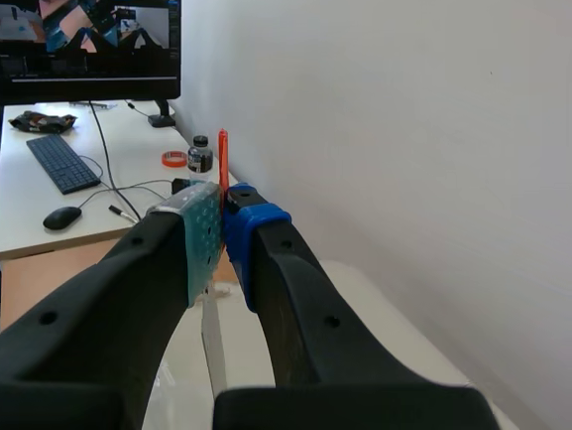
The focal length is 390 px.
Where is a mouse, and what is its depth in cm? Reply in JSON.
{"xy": [63, 217], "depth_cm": 100.7}
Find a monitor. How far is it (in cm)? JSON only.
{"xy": [77, 38], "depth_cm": 122.5}
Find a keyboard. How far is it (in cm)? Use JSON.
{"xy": [61, 161], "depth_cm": 127.4}
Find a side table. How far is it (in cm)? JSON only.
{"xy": [28, 231], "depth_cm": 97.3}
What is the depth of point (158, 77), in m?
1.388
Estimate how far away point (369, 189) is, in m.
0.816
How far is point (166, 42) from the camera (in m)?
1.340
